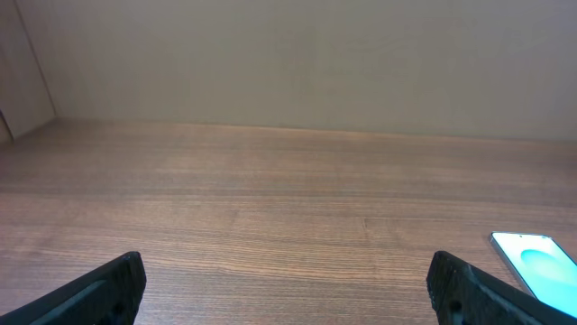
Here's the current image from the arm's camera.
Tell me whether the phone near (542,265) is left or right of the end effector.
Right

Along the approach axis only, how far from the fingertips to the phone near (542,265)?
160 millimetres

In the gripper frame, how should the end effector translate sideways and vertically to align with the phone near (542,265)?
272 millimetres right and 163 millimetres down

